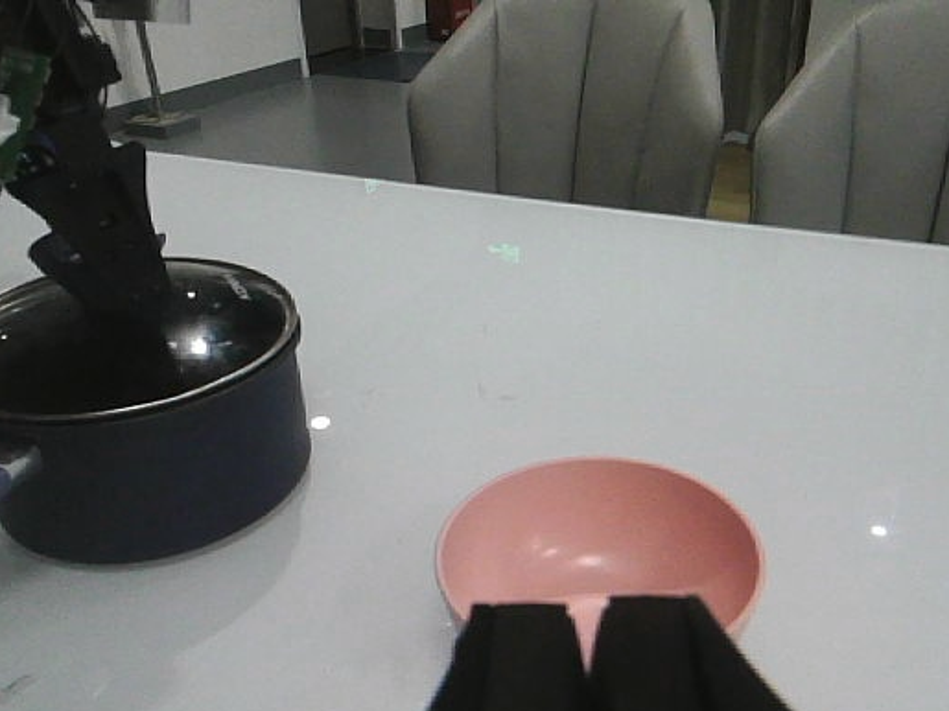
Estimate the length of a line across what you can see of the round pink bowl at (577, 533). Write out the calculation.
True size ~ 13.6 cm
Edge pixels: (439, 582), (751, 528)
Size in the image = sqrt((751 - 439)**2 + (582 - 528)**2) = 317 px
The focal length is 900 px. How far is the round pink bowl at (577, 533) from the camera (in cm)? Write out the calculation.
Distance = focal length * true size / size in the image = 900 * 13.6 / 317 = 38.6 cm
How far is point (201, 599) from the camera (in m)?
0.43
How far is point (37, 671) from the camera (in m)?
0.39
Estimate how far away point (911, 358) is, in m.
0.64
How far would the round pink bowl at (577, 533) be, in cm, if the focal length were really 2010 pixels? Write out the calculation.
Distance = focal length * true size / size in the image = 2010 * 13.6 / 317 = 86.2 cm
